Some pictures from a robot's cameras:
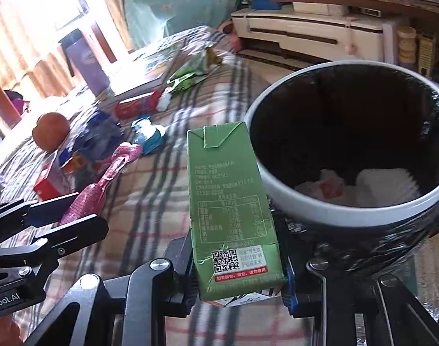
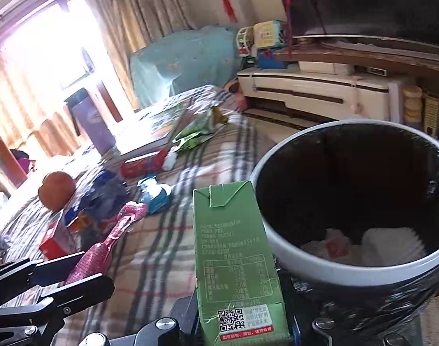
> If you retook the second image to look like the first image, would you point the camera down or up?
down
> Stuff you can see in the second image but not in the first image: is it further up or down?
up
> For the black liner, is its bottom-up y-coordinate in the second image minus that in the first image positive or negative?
negative
